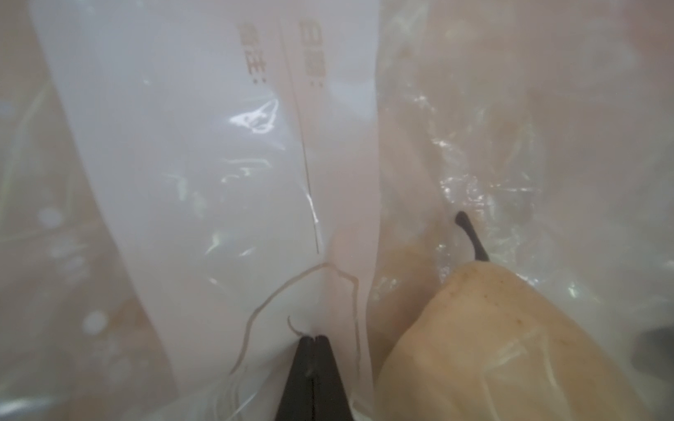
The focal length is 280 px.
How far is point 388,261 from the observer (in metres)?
0.110

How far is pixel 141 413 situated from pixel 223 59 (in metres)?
0.094

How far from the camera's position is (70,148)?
2.20 inches

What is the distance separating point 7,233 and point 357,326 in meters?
0.102

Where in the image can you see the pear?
[501,357]

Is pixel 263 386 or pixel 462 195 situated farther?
pixel 462 195

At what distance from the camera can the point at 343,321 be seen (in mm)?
105

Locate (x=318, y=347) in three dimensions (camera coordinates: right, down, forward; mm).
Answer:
(-6, 39, 88)

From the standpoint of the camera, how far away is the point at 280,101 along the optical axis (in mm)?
72

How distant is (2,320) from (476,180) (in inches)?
6.00

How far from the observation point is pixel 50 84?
0.052 m

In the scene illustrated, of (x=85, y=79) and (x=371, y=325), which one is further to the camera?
(x=371, y=325)

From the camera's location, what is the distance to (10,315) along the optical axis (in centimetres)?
5.9

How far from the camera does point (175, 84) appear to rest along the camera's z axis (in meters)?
0.060

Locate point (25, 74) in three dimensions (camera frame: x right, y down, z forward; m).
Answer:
(-0.065, -0.027, 0.051)

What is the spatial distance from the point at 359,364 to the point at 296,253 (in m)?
0.049

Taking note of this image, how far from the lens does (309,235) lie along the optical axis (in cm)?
9.4

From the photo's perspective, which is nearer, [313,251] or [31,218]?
[31,218]
